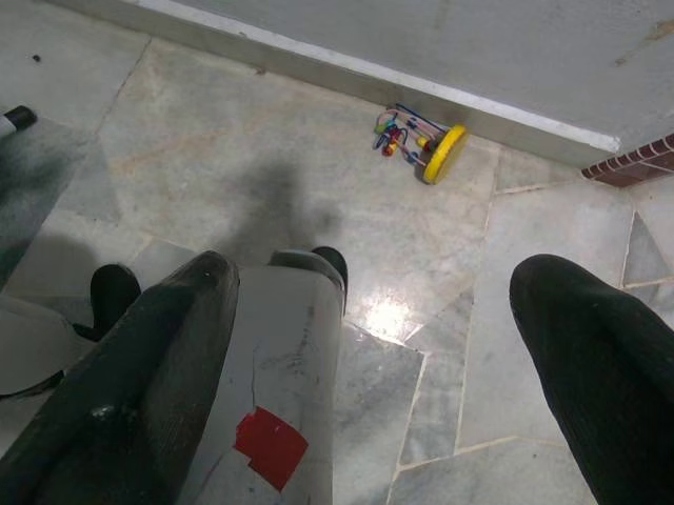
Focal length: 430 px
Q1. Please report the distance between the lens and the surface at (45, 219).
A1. Approx. 0.640 m

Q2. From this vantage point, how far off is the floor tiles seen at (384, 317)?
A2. Approx. 0.625 m

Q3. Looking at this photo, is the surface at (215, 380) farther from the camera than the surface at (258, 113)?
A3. No

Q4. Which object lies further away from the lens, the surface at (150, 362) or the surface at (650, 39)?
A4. The surface at (650, 39)

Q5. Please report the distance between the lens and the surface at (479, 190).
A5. Approx. 0.628 m

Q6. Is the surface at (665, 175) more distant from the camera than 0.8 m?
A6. No

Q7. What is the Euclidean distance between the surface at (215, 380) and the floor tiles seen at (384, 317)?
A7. Approx. 0.551 m

